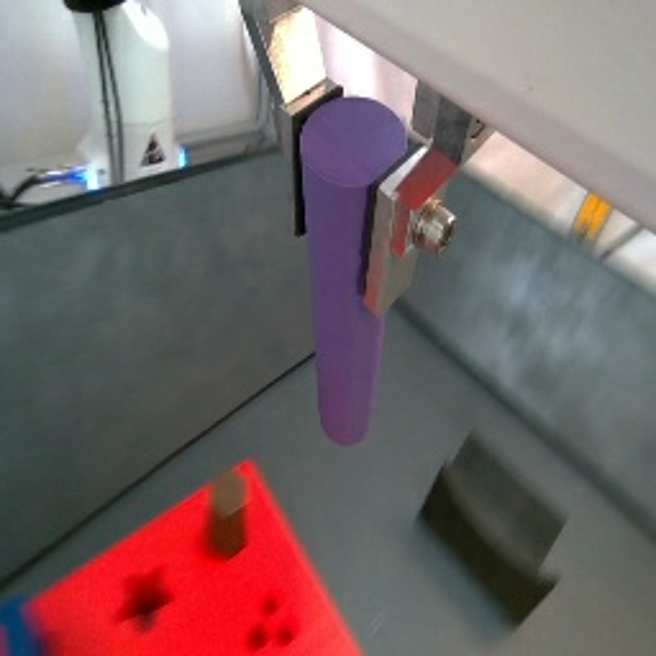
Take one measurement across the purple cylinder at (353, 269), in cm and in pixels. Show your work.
Real span ≈ 14.4 cm
Edge pixels: (353, 98), (353, 442)
Span in pixels = 442 - 98 = 344 px
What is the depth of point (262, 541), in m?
0.344
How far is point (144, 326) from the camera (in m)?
0.415
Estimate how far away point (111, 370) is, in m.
0.392
